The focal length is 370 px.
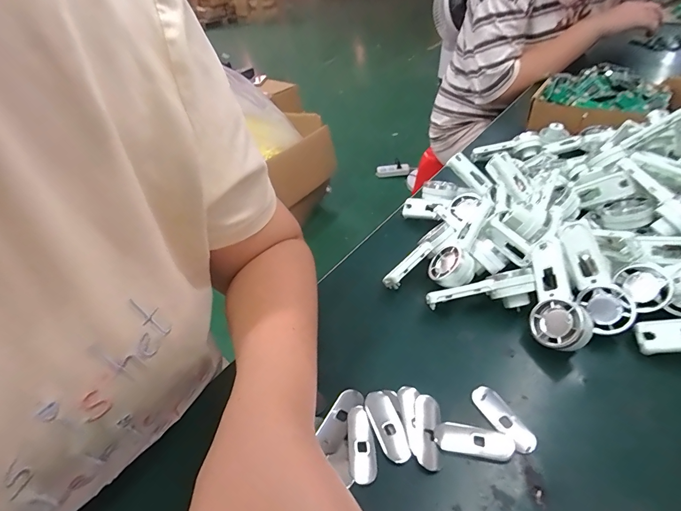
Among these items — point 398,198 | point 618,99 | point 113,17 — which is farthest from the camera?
point 398,198

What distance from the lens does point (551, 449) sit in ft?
0.802

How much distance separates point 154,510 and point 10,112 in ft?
0.815

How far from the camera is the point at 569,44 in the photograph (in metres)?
0.847

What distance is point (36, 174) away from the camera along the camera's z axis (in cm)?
16.1

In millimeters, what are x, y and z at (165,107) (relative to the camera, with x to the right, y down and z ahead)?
(-95, -80, 199)

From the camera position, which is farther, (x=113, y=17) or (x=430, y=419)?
(x=430, y=419)

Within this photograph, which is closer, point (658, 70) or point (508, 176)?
point (508, 176)

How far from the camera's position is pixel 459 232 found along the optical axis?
1.214ft

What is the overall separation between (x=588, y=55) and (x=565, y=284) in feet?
2.715

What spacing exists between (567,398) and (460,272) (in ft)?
0.420

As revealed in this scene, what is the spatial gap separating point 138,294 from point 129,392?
0.055 meters

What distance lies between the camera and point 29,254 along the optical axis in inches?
6.42

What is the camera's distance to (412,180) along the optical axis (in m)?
1.770

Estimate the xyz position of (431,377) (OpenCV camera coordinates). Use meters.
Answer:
(0.072, 0.096, 0.289)

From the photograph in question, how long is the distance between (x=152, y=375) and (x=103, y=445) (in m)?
0.044

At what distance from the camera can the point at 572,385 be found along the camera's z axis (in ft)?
0.913

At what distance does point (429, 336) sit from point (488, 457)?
104mm

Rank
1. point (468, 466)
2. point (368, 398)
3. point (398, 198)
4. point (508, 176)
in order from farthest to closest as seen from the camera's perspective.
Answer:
1. point (398, 198)
2. point (508, 176)
3. point (368, 398)
4. point (468, 466)

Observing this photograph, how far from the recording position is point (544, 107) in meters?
0.559

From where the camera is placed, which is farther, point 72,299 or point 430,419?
point 430,419

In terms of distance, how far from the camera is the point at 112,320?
0.189m

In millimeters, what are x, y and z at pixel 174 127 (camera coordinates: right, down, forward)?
(-92, -71, 203)
